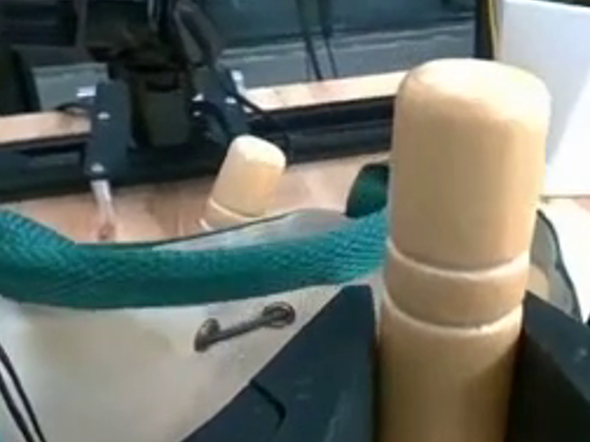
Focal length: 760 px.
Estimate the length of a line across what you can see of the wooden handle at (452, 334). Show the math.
Real span ≈ 1.6 cm
Endpoints: (380, 328), (515, 341)
Span in the image = sqrt((515 - 380)^2 + (341 - 328)^2) = 136 px
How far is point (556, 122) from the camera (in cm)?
51.6
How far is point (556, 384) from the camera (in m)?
0.077
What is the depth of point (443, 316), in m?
0.085
